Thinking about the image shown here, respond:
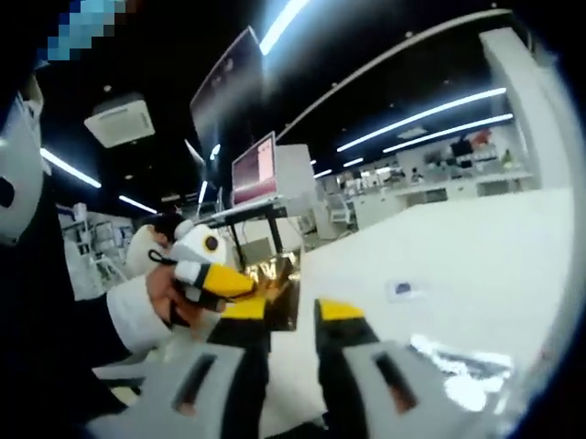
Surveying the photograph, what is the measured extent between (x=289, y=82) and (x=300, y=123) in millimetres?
1705

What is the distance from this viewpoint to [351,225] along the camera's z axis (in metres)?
3.316

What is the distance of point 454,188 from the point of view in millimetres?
1654

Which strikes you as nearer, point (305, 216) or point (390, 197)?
point (390, 197)

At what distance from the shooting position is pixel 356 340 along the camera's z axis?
69 millimetres

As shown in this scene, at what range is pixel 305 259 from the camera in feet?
1.678

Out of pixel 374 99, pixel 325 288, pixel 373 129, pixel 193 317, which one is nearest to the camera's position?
pixel 193 317

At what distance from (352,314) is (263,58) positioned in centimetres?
73.7

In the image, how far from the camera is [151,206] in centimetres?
469.8

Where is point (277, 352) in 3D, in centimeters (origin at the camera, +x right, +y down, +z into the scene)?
(-1.6, 14.9, 17.2)

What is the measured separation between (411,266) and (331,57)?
2861mm

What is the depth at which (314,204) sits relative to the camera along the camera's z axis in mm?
3915

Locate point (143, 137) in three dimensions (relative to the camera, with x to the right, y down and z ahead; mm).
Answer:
(-2374, -1261, 2178)

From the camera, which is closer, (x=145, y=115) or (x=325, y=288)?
(x=325, y=288)

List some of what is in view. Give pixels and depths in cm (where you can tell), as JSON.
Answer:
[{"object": "small card", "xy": [401, 290], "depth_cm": 22.8}, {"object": "shiny crumpled wrapper", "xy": [459, 361]}, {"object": "monitor", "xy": [255, 170], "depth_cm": 73.8}]

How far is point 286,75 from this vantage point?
2.294 meters

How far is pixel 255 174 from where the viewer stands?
2.422 ft

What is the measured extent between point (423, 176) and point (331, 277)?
525.2cm
